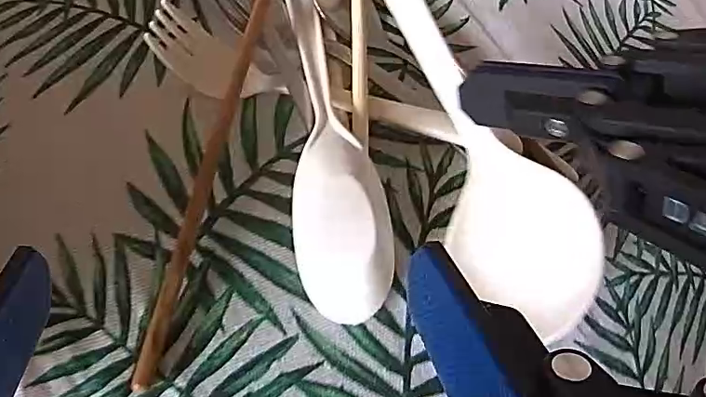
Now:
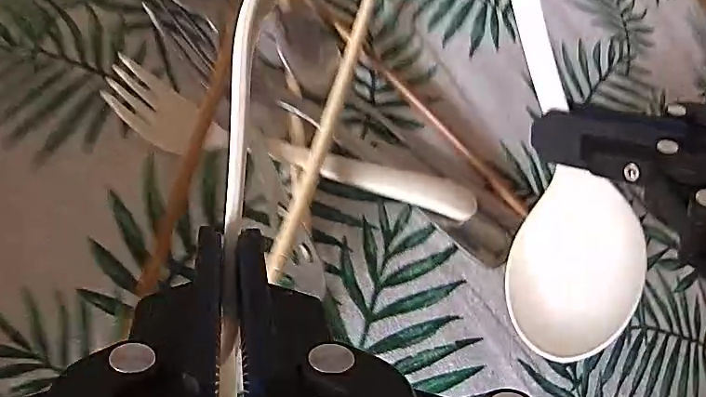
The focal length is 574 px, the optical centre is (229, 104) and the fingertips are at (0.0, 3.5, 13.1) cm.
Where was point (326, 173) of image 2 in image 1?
[369, 115]
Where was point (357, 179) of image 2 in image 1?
[401, 121]
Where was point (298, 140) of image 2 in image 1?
[337, 83]
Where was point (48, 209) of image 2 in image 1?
[84, 154]
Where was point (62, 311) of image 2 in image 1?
[99, 257]
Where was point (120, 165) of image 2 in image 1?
[157, 110]
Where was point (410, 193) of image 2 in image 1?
[453, 135]
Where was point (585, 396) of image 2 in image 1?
[639, 342]
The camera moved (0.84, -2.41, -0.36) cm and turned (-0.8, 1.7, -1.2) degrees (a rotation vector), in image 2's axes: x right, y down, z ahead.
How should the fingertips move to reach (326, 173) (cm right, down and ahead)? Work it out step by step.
Match in image 1: (369, 115)
Lens distortion: small
With the camera's turn undone = (369, 115) rotated by (0.8, -1.7, 1.2) degrees = (351, 110)
Parallax in y = 110 - 173 = -63 px
Pixels from centre = 110 - 104 = 6 px
Depth = (focal length × move down - pixels from centre × move ahead) / parallax = (574 × (-2.41) - 6 × (-0.36)) / (-63) = (-1383.34 - (-2.16)) / (-63) = -1381.18 / (-63) = 21.9 cm
Right of the camera = (x - centre x) × depth / focal length = (326 - 229) × 21.9 / 574 = 3.7 cm
Down from the camera = (y - centre y) × depth / focal length = (173 - 104) × 21.9 / 574 = 2.6 cm
Offset = (right, down, depth) - fingertips = (3.7, 2.6, 21.9) - (0.0, 3.5, 13.1) = (3.7, -0.9, 8.8) cm
Would the fingertips close on that exact spot? no
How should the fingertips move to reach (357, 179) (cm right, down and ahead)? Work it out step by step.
Match in image 1: (401, 121)
Lens distortion: small
With the camera's turn undone = (401, 121) rotated by (0.8, -1.7, 1.2) degrees = (382, 116)
Parallax in y = 116 - 179 = -63 px
Pixels from centre = 116 - 104 = 12 px
Depth = (focal length × move down - pixels from centre × move ahead) / parallax = (574 × (-2.41) - 12 × (-0.36)) / (-63) = (-1383.34 - (-4.32)) / (-63) = -1379.02 / (-63) = 21.9 cm
Right of the camera ≈ 5.0 cm
Down from the camera ≈ 3.0 cm
Offset = (right, down, depth) - fingertips = (5.0, 3.0, 21.9) - (0.0, 3.5, 13.1) = (5.0, -0.5, 8.8) cm
Would the fingertips close on that exact spot? no
